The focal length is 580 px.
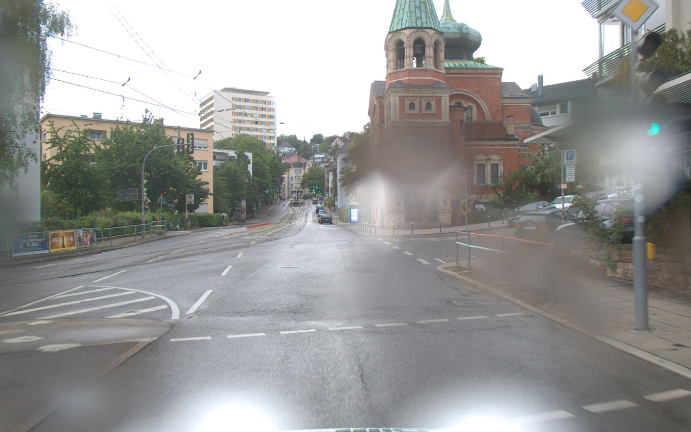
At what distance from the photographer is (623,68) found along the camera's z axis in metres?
16.4

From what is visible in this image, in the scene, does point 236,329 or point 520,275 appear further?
point 520,275

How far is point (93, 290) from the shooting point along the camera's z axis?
12.0m

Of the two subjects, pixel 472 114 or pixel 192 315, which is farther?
pixel 472 114

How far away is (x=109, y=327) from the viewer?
25.8 feet

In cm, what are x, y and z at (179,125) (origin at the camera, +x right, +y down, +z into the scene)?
(-1968, -958, 6671)

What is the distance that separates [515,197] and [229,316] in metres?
40.6

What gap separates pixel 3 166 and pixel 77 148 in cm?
3375

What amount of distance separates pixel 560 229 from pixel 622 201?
4502 millimetres

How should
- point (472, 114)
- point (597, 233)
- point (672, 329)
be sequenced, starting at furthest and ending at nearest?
1. point (472, 114)
2. point (597, 233)
3. point (672, 329)

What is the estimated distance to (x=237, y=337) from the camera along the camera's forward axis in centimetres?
723

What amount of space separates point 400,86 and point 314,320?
3833cm

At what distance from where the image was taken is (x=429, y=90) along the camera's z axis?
45.2m

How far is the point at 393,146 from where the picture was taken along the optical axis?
45.0 metres

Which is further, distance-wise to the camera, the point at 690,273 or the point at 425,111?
the point at 425,111

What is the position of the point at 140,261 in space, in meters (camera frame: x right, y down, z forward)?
(-7.12, 1.56, 19.64)

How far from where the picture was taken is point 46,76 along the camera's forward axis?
2818 centimetres

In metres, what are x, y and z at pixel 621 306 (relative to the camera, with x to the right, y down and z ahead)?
(4.19, 1.39, 9.02)

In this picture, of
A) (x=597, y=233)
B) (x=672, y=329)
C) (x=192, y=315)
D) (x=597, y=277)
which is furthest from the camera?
(x=597, y=233)

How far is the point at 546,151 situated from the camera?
49578mm

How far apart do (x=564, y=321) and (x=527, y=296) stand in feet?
6.98

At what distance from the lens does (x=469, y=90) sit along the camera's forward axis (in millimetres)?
53794

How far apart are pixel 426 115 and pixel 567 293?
36.0 meters
